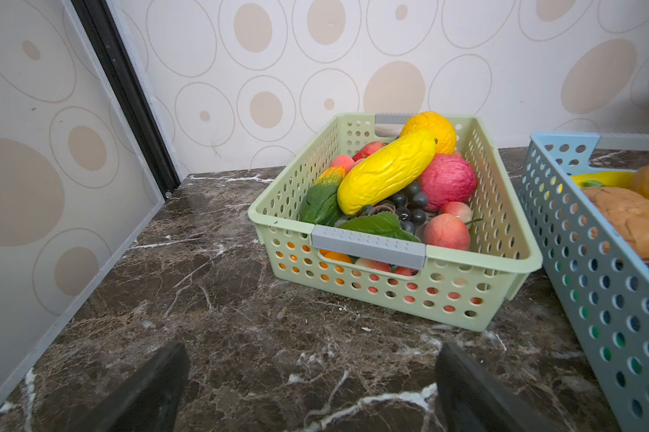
Q: In this wrist-cam shot, is the long yellow fruit at pixel (395, 164) on the left or the right side of the fingers?
A: Right
Q: Which one's nearer to the gripper jaws — the green basket at pixel (455, 292) or the yellow knobbly fruit at pixel (427, 119)?
A: The green basket
Q: Distance the end effector must still advance to draw even with the long yellow fruit at pixel (395, 164), in centimeters?
A: 20.2cm
Q: Up or down, and how much, to bring the fingers in line with the long yellow fruit at pixel (395, 164) in the wrist camera picture, in centimeters?
A: Up 1.0cm
